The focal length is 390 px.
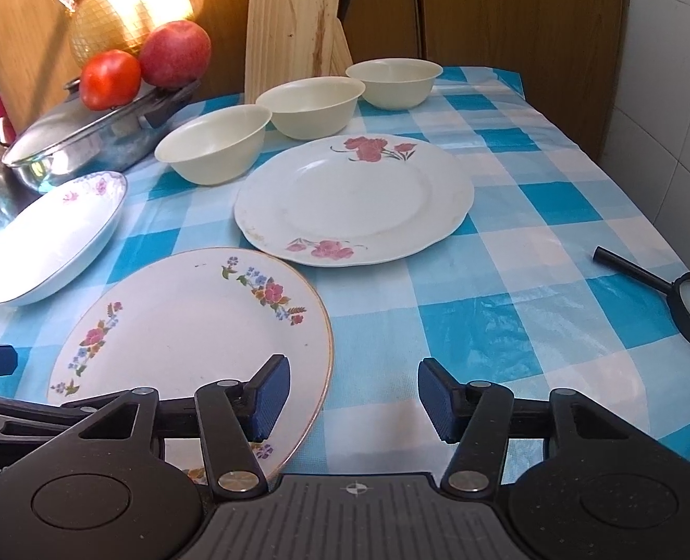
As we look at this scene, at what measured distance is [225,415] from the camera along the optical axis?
7.9 cm

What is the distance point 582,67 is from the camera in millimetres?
501

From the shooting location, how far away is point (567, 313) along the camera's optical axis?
19.9 centimetres

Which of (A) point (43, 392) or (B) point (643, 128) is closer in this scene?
(A) point (43, 392)

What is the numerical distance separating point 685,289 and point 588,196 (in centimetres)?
12.2

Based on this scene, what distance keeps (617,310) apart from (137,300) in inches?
11.92

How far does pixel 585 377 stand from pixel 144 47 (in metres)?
0.483

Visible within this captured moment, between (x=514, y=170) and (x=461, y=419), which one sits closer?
(x=461, y=419)

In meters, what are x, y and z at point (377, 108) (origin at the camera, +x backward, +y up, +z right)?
(-0.430, 0.204, 0.038)

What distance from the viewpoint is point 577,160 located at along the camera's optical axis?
1.043 ft

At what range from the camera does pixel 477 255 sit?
241 mm

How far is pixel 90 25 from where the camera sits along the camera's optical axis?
29.8cm

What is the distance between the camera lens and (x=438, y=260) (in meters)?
0.242

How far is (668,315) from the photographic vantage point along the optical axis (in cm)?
18.3

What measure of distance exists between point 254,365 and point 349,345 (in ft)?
0.167

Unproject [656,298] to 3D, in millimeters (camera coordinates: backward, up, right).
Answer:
(-193, -13, 203)

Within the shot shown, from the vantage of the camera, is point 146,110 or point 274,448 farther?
point 146,110
